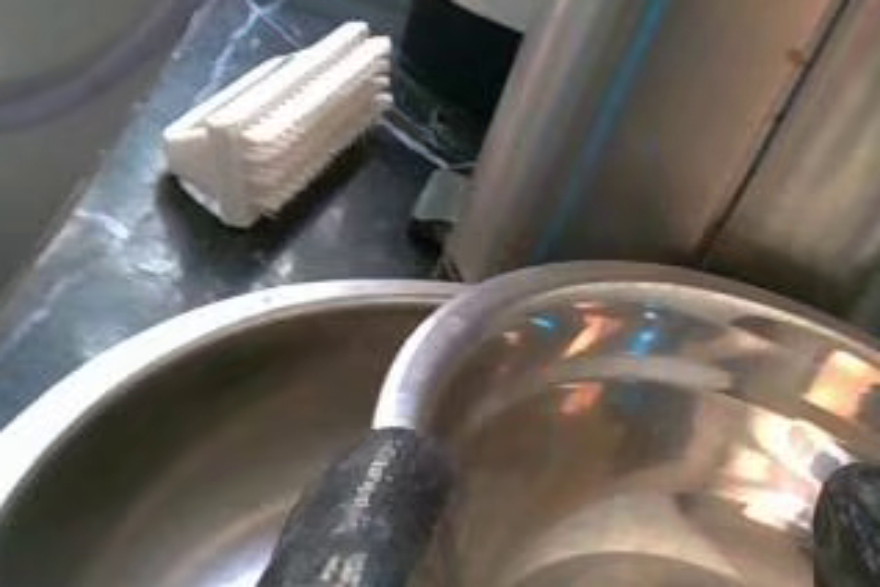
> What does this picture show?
Two shiny metal bowls sit beside a dark, marble-patterned surface with a white brush on it, and the black gripper fingers are at the bottom and right edges.
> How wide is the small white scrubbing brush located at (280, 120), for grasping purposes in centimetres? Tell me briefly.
About 3.0 centimetres across.
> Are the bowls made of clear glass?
No, they look like shiny metal.
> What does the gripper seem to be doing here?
It seems to be handling one of the round, shiny containers, perhaps moving or stacking it.
